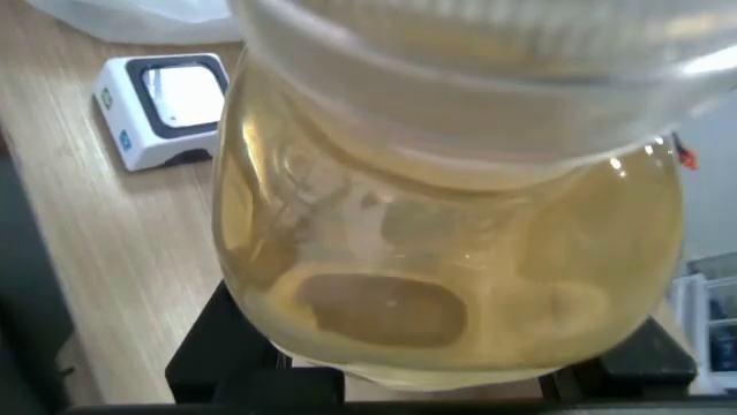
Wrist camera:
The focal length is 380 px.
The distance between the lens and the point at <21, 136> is 31.3 centimetres.
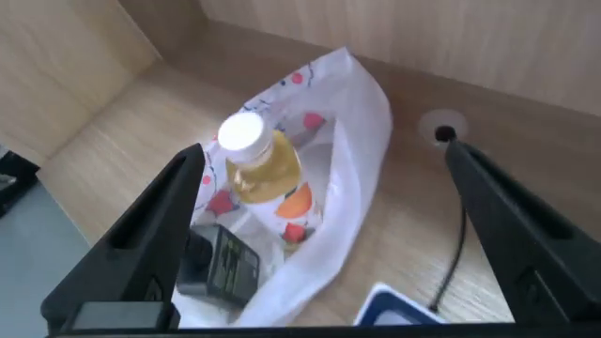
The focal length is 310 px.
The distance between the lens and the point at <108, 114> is 59.5 centimetres.
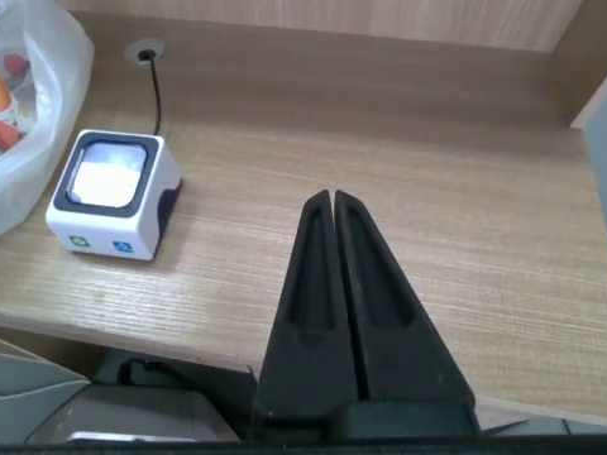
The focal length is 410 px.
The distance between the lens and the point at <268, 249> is 40.8 centimetres.
